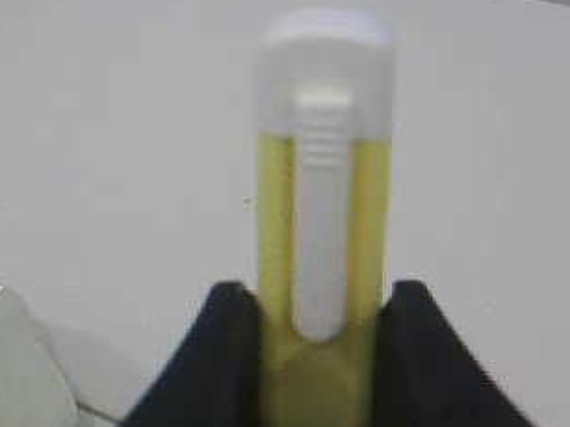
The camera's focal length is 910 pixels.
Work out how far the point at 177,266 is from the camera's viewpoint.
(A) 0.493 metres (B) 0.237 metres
(A)
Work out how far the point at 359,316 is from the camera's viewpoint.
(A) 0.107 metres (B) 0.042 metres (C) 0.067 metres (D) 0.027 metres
(A)
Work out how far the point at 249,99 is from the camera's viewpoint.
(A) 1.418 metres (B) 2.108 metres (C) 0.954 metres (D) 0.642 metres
(D)
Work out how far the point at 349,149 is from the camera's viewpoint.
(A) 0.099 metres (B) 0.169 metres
(A)
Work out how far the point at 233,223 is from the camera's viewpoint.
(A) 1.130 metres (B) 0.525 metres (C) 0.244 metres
(B)
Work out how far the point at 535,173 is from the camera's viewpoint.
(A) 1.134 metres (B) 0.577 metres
(B)
